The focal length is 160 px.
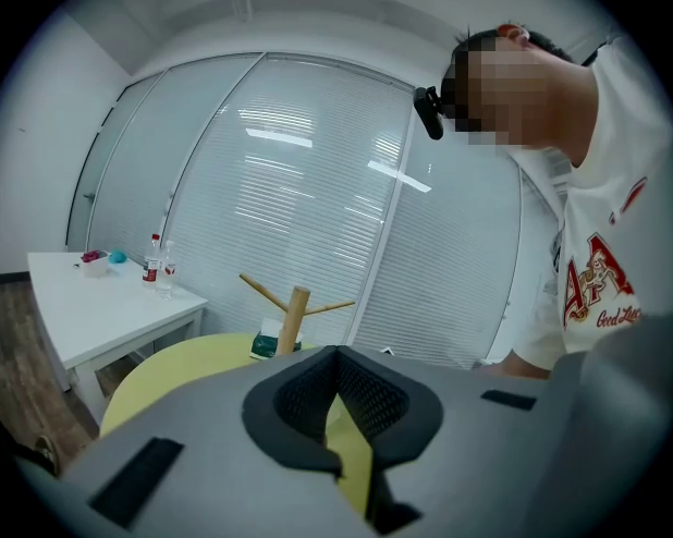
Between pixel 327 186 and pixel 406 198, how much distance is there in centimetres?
39.1

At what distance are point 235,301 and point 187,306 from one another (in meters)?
0.217

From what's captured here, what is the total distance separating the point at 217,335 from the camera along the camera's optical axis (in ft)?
1.651

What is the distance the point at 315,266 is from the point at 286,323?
53.8 cm

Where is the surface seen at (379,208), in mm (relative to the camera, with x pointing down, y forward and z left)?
(-284, 733, -202)

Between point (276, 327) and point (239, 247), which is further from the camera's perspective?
point (239, 247)

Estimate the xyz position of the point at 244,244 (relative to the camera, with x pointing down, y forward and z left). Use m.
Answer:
(-0.110, 0.679, 0.415)

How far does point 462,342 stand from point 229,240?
1.404m

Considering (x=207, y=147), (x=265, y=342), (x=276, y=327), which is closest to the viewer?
(x=265, y=342)

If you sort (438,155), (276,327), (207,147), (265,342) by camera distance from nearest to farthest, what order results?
(265,342)
(276,327)
(207,147)
(438,155)

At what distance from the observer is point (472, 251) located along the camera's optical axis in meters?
0.790

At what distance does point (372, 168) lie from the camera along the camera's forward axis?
2.348 ft

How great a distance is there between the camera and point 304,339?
2.429ft

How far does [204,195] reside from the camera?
63.1 centimetres

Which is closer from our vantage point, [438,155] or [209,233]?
[209,233]

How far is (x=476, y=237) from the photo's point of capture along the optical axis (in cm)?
78.9

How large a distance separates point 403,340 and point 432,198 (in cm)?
75.3

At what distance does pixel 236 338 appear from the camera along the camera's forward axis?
54.3 cm

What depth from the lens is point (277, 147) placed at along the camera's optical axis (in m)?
0.658

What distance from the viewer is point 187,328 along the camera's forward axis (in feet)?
1.745

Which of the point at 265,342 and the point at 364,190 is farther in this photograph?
the point at 364,190

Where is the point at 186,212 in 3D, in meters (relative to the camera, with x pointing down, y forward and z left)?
(-0.279, 0.624, 0.747)

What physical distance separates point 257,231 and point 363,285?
539 mm
